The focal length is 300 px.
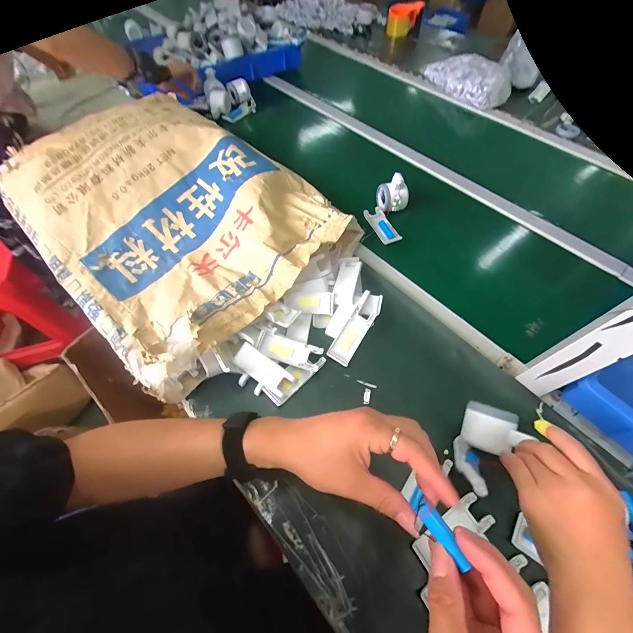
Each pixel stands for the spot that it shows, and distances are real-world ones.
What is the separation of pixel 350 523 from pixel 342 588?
79mm

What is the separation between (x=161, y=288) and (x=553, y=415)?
681 millimetres

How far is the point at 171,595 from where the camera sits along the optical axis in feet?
1.17

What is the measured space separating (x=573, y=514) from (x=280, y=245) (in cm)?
49.8

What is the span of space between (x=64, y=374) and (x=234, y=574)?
113.0 cm

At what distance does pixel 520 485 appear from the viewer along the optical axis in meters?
0.29

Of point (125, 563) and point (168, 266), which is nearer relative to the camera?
point (125, 563)

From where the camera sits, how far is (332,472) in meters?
0.25

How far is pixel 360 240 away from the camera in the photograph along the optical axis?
62.3 cm

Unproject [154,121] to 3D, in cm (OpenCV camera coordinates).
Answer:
(-40.0, -48.0, 75.0)

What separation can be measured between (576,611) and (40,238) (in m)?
0.96

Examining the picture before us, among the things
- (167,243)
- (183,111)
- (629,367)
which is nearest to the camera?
(629,367)

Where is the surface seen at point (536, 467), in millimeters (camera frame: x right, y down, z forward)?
(214, 147, 295)

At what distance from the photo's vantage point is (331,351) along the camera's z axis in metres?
0.50

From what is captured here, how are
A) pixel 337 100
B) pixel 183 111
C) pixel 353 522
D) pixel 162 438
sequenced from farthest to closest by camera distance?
1. pixel 337 100
2. pixel 183 111
3. pixel 353 522
4. pixel 162 438

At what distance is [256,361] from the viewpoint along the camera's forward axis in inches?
18.73

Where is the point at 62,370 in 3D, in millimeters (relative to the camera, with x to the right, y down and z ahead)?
(-997, 210, 1193)

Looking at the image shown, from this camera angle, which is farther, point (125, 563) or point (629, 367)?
point (629, 367)

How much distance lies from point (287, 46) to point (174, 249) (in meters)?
0.88

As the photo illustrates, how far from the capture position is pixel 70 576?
0.25m

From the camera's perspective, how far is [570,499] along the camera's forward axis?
0.26 meters

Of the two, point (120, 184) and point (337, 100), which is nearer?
point (120, 184)

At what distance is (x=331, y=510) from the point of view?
0.43 m
